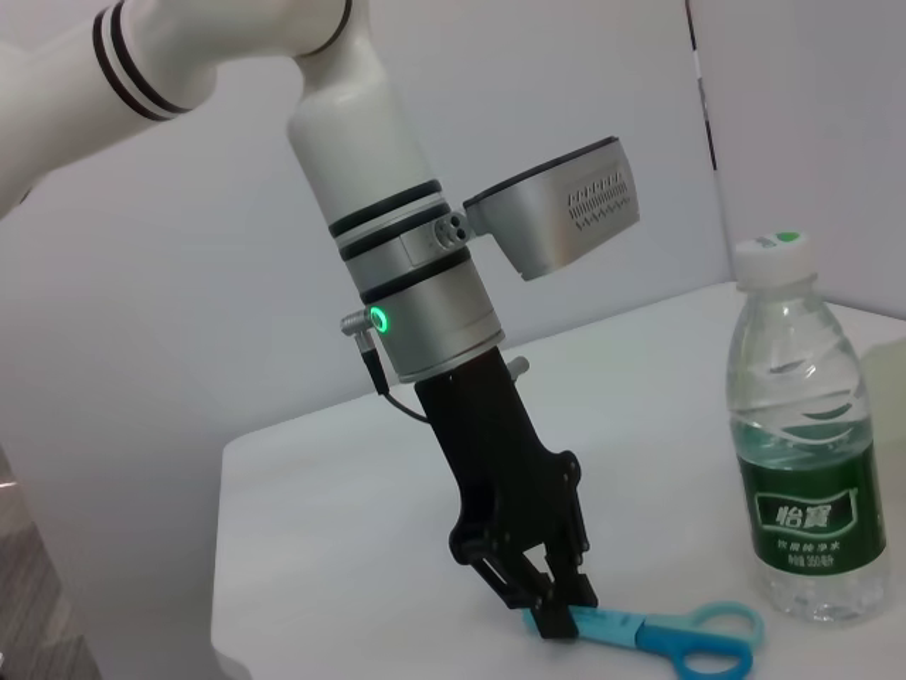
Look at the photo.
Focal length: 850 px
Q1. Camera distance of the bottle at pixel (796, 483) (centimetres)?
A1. The bottle at pixel (796, 483) sits about 38.5 cm away.

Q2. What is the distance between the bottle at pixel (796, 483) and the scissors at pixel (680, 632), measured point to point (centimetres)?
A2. Somewhere around 9.3 cm.

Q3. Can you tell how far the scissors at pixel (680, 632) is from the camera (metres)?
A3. Around 0.414 m.

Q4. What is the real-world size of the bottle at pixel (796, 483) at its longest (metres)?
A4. Estimated 0.181 m.

